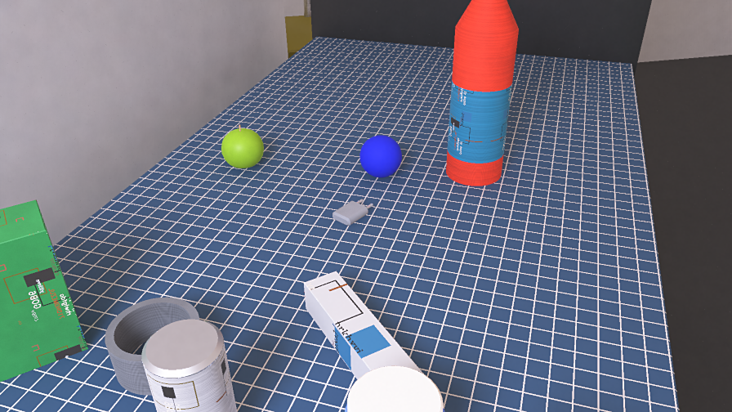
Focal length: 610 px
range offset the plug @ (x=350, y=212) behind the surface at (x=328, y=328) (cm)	20.5
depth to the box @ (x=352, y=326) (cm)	63.7
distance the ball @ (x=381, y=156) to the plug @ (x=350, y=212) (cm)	11.7
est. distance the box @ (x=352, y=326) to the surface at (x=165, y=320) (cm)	21.0
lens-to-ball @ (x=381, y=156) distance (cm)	93.6
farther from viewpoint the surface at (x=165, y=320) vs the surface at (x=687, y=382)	surface at (x=687, y=382)
